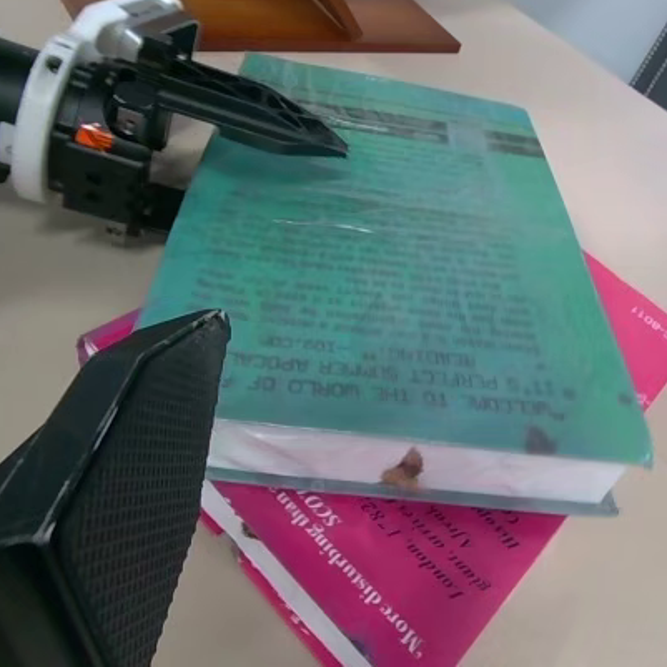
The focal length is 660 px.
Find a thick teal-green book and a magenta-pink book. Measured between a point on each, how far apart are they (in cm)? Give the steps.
Thick teal-green book: pixel (401, 305), depth ~ 21.9 cm
Magenta-pink book: pixel (421, 569), depth ~ 19.3 cm
Offset in the image plane ~ 7.7 cm
Depth offset = 21.9 - 19.3 = 2.6 cm
Straight-line distance = sqrt(offset in the image plane**2 + depth offset**2) = sqrt(7.7**2 + 2.6**2) = 8.1 cm
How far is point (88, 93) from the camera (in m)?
0.228
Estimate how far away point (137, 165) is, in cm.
23.3
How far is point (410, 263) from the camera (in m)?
0.235
